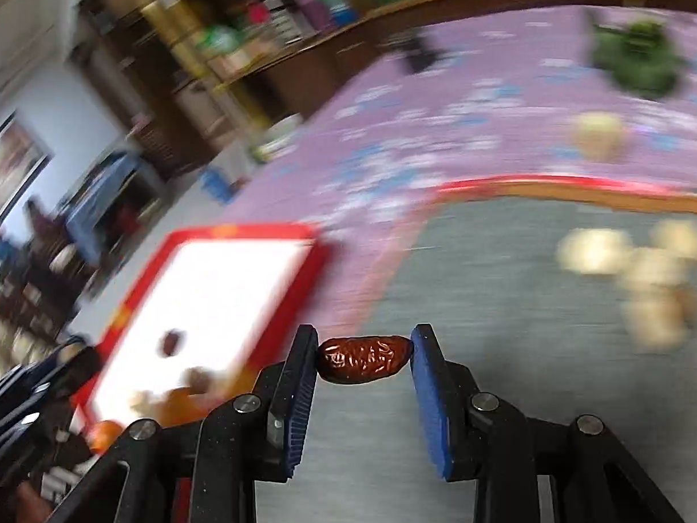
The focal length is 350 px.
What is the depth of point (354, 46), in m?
1.393
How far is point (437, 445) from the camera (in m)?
0.069
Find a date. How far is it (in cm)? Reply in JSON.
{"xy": [349, 360], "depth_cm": 11.2}
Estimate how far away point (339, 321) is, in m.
0.247
